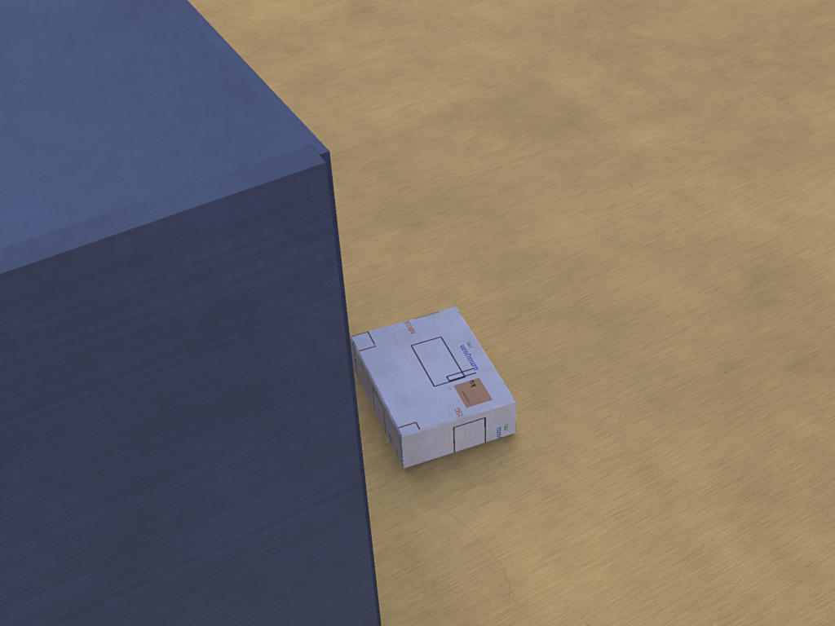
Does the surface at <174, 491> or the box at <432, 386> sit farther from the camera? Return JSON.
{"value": "box at <432, 386>"}
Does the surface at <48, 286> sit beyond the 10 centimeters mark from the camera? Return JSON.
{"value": true}
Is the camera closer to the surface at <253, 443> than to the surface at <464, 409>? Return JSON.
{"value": true}
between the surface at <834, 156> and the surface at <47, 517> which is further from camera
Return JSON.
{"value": "surface at <834, 156>"}
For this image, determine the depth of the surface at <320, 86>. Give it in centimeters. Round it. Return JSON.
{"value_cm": 78}
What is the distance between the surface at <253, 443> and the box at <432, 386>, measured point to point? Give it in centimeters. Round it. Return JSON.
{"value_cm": 19}
